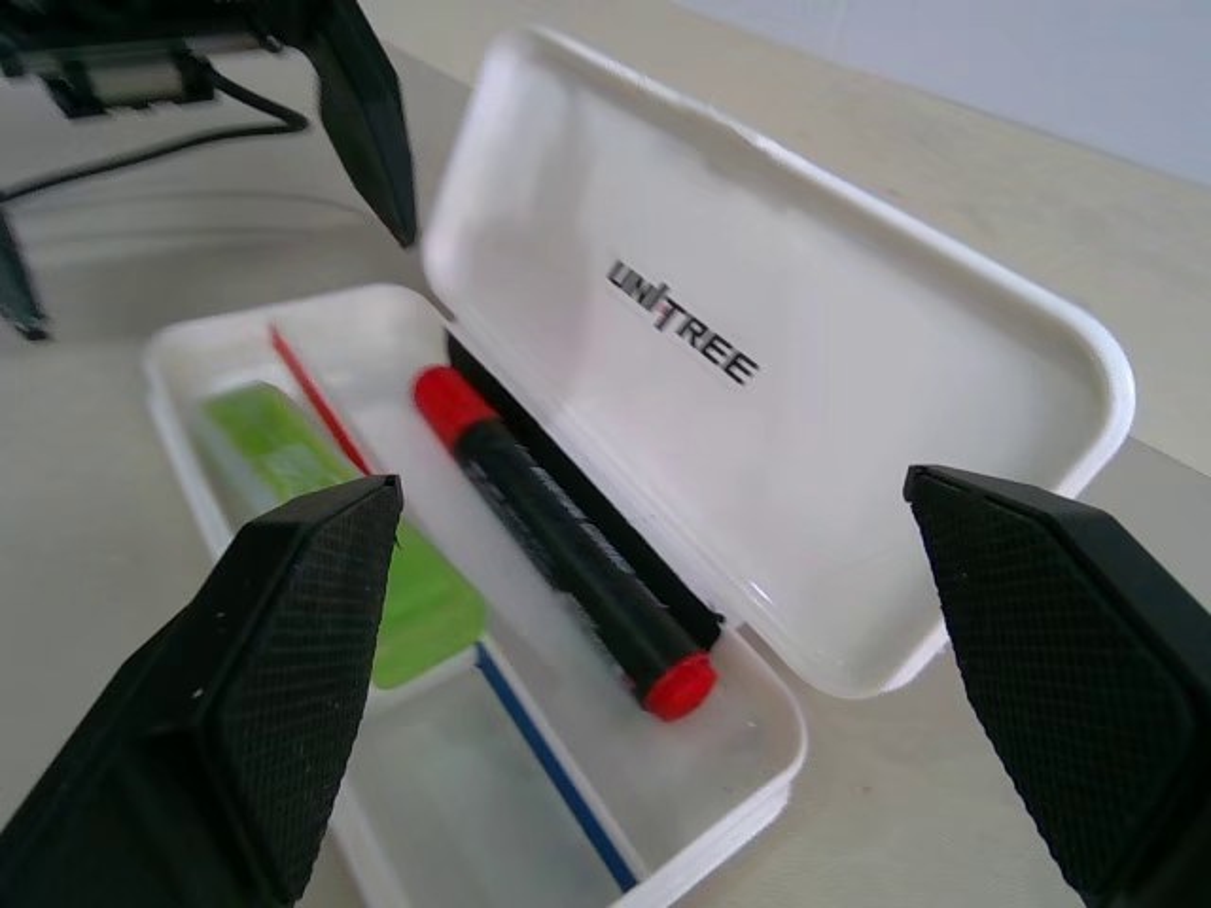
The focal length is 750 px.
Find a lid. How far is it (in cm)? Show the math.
Position in the image: (795, 362)
Endpoints: (648, 538), (841, 180)
Size in the image = √((841 - 648)² + (538 - 180)²) = 407 px
Physical size ≈ 9.4 cm
Distance from the camera = focal length · physical size / size in the image = 750 · 9.4 / 407 = 17.3 cm
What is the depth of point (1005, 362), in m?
0.136
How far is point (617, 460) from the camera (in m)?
0.202
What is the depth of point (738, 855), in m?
0.143
